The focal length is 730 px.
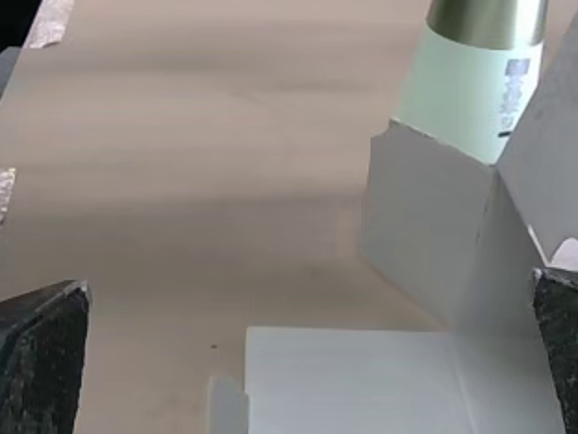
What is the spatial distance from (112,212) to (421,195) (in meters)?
0.15

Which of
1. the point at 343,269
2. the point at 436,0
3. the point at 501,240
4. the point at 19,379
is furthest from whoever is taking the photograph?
the point at 436,0

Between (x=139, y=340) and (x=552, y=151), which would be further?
(x=139, y=340)

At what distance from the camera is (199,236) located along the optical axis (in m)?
0.35

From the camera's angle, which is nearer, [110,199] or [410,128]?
[410,128]

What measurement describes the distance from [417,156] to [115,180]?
170 millimetres

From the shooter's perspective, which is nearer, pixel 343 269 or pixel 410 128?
pixel 410 128

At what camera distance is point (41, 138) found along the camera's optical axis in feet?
1.34

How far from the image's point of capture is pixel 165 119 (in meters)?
0.44

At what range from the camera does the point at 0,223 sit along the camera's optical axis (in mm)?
346

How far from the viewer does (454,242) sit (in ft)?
0.94

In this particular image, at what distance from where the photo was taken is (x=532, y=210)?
0.22m

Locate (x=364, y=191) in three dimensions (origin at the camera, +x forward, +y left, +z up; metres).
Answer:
(0.383, -0.039, 0.013)

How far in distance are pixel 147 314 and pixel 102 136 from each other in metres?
0.15

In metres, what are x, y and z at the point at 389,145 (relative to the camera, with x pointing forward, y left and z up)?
(0.295, -0.040, 0.028)

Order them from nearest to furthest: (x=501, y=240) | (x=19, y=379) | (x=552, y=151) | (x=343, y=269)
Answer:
(x=19, y=379), (x=552, y=151), (x=501, y=240), (x=343, y=269)

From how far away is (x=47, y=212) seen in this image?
0.35m

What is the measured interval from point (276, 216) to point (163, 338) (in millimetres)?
97

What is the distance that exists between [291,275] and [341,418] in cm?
8.1

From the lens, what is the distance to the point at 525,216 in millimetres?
229

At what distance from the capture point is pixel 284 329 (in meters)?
0.30

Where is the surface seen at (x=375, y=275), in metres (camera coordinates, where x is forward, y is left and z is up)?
(0.331, -0.039, -0.027)

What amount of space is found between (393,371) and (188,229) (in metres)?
0.12
